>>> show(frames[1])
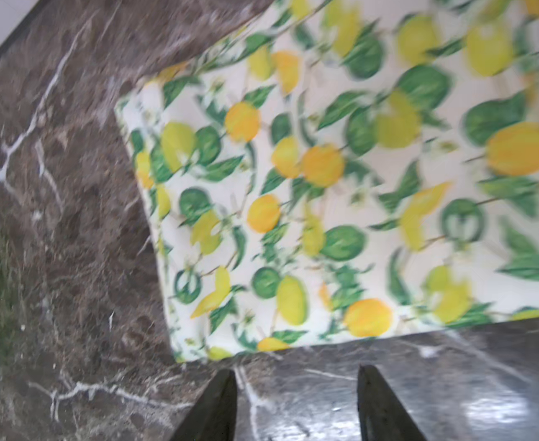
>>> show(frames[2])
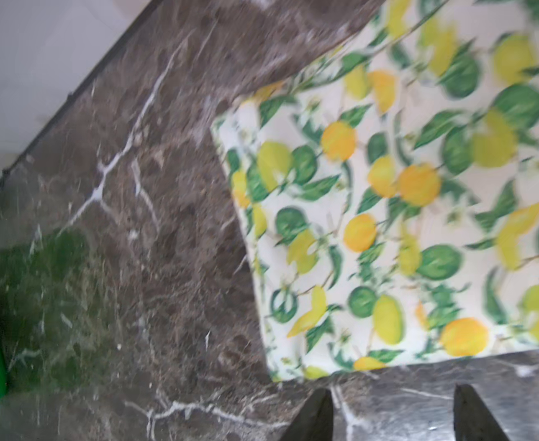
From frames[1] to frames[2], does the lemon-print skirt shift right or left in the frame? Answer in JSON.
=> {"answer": "right"}
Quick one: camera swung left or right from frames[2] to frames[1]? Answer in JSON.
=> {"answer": "right"}
